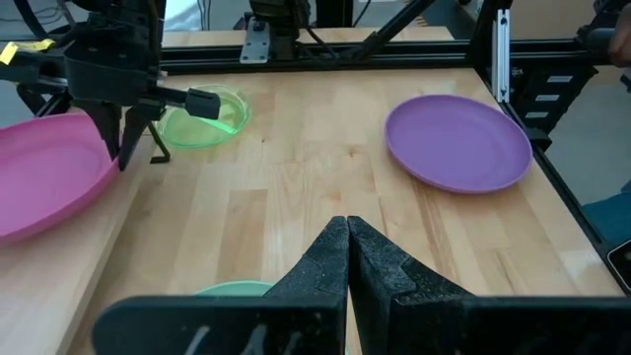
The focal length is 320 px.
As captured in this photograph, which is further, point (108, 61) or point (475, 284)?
point (475, 284)

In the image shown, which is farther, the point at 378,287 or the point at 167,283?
the point at 167,283

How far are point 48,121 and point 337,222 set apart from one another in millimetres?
453

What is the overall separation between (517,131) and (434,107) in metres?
0.120

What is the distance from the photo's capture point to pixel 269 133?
0.484 m

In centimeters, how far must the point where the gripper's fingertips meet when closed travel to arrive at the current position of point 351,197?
29.5

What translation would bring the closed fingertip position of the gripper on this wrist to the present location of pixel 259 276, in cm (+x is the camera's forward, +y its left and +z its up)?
(22.5, 7.1, -8.1)

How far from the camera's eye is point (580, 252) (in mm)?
350

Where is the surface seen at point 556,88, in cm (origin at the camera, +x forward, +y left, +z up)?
(64.1, -48.4, 18.8)

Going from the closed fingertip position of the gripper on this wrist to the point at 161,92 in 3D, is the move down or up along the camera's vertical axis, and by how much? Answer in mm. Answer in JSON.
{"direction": "up", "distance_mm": 104}

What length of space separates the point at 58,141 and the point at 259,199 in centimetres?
25.8

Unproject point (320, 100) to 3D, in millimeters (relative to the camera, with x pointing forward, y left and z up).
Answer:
(541, -5, 136)

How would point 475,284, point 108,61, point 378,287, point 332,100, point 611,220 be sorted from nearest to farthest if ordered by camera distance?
point 378,287 → point 108,61 → point 475,284 → point 611,220 → point 332,100

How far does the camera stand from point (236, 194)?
0.407 metres

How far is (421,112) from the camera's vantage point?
49.4 centimetres

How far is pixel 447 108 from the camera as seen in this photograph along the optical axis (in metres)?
0.499

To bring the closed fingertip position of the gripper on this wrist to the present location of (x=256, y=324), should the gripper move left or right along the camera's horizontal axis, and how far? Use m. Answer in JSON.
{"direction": "left", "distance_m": 0.017}

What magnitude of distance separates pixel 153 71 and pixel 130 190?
5.94 inches

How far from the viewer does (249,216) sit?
0.385m

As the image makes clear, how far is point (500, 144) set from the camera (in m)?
0.452

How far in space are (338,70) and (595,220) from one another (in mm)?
448

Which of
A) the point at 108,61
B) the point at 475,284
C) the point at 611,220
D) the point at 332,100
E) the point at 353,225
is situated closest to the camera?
the point at 353,225

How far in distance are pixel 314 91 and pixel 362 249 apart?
50.9cm

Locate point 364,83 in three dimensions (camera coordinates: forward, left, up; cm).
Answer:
(57.2, -8.3, 17.4)

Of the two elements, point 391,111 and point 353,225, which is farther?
point 391,111

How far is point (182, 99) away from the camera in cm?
31.3

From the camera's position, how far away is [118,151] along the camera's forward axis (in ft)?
1.075
